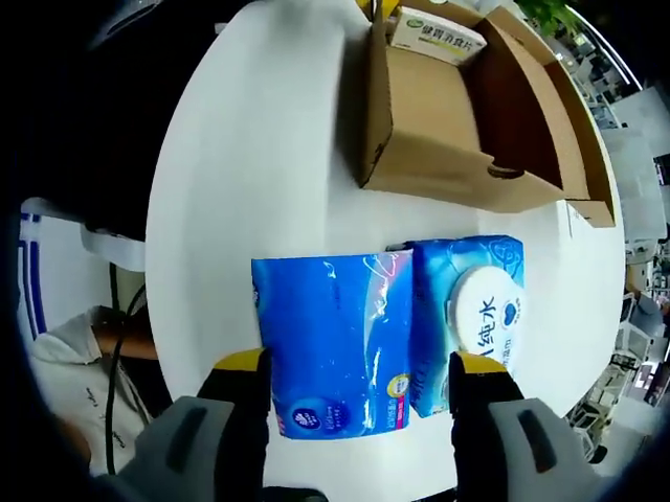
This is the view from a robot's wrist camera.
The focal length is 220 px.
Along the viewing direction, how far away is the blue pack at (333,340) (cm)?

About 11.8 cm.

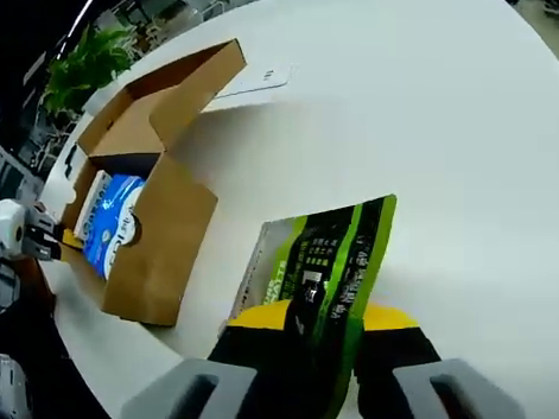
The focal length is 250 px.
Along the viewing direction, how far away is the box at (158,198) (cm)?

About 20.1 cm.

